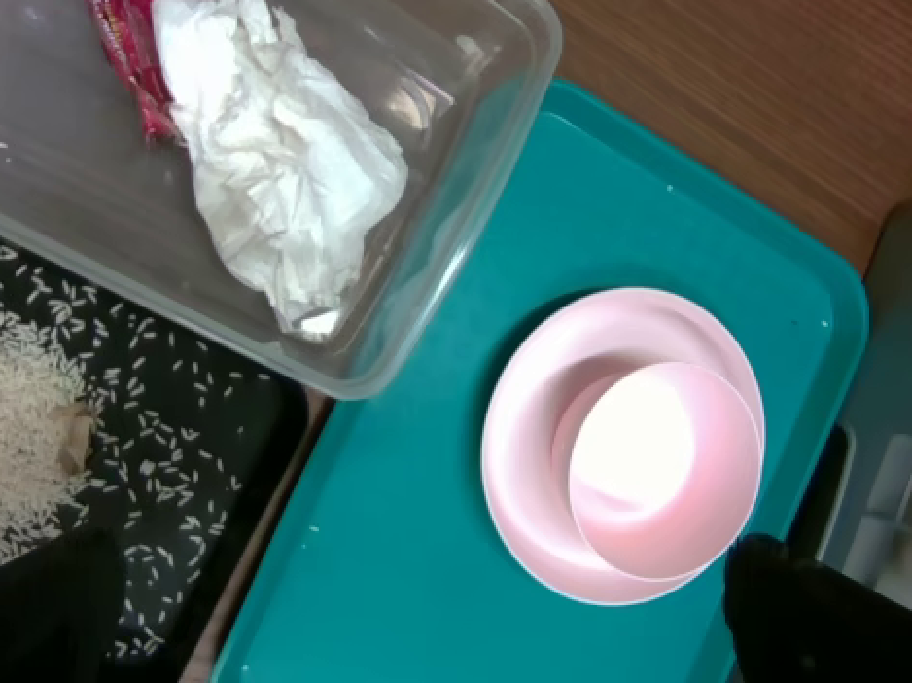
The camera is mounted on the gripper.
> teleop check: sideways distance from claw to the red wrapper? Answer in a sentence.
It comes to 12.8 cm left.
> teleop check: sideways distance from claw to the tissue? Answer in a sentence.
It comes to 6.2 cm left.
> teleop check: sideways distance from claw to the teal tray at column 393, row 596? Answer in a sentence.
It comes to 2.0 cm left.
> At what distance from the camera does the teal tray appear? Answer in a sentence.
Its depth is about 35.9 cm.
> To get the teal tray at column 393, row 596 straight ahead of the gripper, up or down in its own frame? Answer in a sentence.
Shift down.
